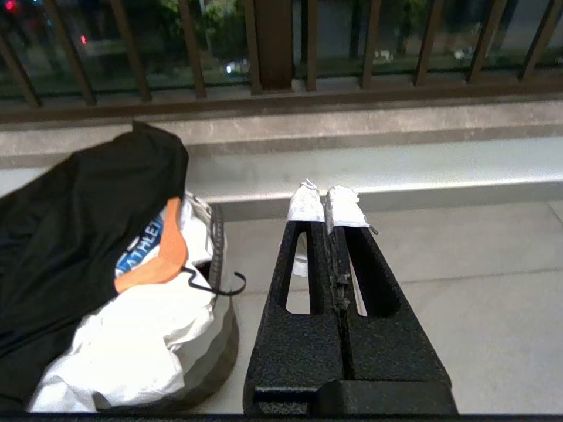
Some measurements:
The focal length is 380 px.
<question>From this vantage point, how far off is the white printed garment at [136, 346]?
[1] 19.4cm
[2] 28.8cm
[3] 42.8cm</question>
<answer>[3] 42.8cm</answer>
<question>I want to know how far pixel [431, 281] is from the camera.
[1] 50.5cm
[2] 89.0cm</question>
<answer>[2] 89.0cm</answer>
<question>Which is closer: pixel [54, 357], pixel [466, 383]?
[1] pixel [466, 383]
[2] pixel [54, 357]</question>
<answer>[2] pixel [54, 357]</answer>
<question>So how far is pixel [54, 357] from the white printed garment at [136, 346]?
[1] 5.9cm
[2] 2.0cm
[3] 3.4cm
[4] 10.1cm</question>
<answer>[4] 10.1cm</answer>
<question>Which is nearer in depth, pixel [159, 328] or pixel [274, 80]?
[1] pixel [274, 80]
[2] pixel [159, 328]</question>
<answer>[2] pixel [159, 328]</answer>
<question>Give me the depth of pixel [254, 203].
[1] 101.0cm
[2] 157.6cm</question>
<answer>[1] 101.0cm</answer>
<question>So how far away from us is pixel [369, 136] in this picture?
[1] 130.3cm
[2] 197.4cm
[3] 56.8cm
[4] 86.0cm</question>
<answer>[4] 86.0cm</answer>
